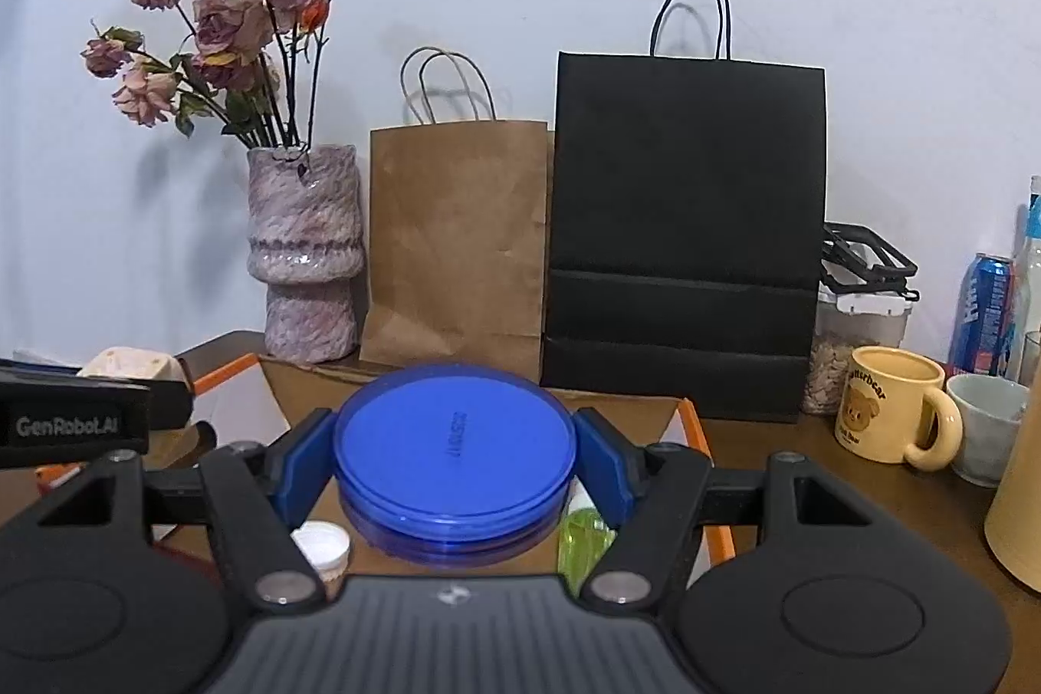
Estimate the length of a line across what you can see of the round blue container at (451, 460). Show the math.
True size ≈ 5.2 cm
Edge pixels: (336, 466), (573, 466)
Apparent size = 573 − 336 = 237 px
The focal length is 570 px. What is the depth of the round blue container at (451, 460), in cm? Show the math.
Distance from the camera = focal length × true size / apparent size = 570 × 5.2 / 237 = 12.5 cm
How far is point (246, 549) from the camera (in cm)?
6.3
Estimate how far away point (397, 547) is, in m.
0.110
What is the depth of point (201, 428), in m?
0.359
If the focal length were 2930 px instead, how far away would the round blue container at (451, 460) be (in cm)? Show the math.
Distance from the camera = focal length × true size / apparent size = 2930 × 5.2 / 237 = 64.3 cm
